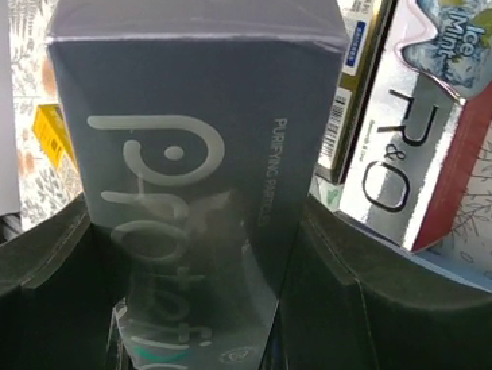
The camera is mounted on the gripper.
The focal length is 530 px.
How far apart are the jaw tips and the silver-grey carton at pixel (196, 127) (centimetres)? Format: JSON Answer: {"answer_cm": 6.7}
